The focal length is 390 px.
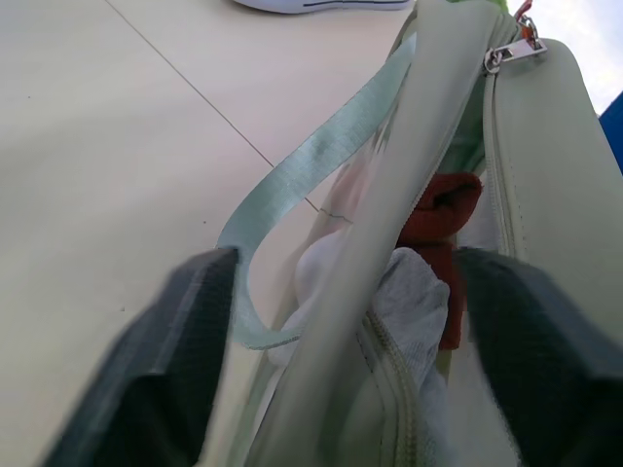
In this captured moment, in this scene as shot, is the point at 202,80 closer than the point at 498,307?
No

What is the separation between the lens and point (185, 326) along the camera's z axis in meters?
0.065

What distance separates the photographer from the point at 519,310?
0.240 ft

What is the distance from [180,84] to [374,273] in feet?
1.054

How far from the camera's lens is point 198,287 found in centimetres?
7.4

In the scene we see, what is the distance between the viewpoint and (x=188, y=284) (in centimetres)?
7.4

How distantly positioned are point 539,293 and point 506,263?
0.039 feet

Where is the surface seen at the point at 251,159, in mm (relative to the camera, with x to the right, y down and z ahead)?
(-44, -59, 308)

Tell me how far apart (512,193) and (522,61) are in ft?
0.179

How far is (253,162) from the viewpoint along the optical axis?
1.005ft

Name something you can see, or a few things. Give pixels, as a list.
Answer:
- zipper [494, 165]

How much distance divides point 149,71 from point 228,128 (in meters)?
0.100

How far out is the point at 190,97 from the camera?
1.113ft

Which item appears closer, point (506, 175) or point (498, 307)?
point (498, 307)

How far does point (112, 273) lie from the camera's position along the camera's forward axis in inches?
8.75

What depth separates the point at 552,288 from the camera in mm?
73

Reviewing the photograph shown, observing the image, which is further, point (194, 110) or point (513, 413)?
point (194, 110)

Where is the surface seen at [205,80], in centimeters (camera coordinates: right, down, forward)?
(-9.4, -14.2, 35.6)
